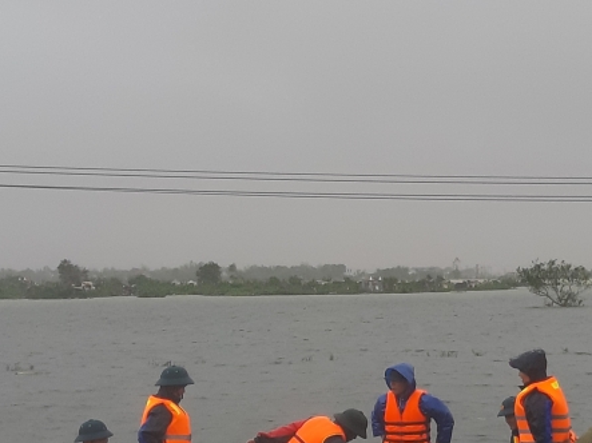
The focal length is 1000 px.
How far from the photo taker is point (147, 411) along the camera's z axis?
889 cm

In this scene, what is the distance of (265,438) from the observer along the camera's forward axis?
31.2ft

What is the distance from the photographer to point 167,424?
8.83 metres

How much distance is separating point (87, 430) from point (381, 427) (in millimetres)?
3000

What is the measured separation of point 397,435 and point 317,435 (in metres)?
1.04

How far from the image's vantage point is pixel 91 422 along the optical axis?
8750mm

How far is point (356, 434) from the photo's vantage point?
9.48 meters

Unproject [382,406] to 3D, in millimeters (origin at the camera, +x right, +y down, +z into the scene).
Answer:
(885, 1890, 10050)

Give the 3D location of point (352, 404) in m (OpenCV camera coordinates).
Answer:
(1.78, 5.85, 31.35)

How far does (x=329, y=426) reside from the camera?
9.26 m

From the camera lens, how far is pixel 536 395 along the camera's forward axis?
9749 mm

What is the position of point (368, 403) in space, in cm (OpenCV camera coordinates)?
(234, 592, 3196)

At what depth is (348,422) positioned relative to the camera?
9555 millimetres

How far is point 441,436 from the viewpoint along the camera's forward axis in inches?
389

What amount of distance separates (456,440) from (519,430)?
1329cm
